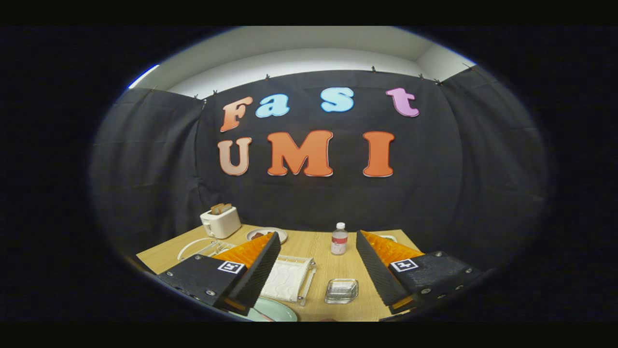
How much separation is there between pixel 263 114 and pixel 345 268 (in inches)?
32.09

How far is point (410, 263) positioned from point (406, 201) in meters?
0.73

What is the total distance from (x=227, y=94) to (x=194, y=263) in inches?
42.69

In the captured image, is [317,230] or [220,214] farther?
[317,230]

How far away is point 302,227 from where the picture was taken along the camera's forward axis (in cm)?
78.9

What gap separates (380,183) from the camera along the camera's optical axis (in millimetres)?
680

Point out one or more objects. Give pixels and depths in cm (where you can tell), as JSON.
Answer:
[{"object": "white wire basket", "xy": [202, 247]}, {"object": "wooden table", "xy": [321, 275], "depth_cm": 41.6}, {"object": "small bottle", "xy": [339, 239], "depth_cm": 51.1}, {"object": "white toaster", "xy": [220, 221], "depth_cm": 57.7}, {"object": "pale green plate", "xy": [273, 312], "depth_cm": 25.8}, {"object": "white dish rack", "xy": [288, 279], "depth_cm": 37.4}]

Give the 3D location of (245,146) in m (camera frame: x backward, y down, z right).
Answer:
(-0.775, -0.261, -0.357)

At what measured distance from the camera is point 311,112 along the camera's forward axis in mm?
676

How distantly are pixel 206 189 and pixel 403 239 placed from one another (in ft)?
3.97

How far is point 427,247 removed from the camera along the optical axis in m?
0.66

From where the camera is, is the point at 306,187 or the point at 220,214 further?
the point at 306,187

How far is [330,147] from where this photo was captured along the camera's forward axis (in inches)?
27.27

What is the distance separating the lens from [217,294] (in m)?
0.05

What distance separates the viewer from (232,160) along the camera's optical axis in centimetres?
80.8

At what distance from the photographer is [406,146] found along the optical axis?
620 mm

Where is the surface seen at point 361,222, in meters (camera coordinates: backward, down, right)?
(-0.728, 0.145, 0.260)
